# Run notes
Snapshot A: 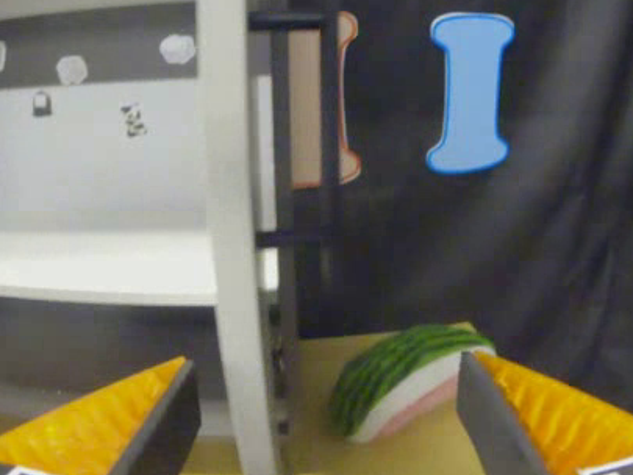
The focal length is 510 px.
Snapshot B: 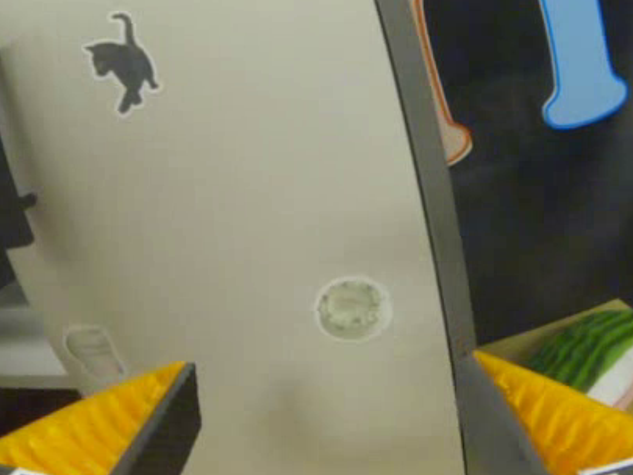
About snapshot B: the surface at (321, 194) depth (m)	0.258
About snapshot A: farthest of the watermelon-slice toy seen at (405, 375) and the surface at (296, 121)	surface at (296, 121)
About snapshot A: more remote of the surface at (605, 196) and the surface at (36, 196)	surface at (605, 196)
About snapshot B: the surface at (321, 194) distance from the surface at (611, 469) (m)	0.207
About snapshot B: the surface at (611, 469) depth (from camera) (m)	0.075
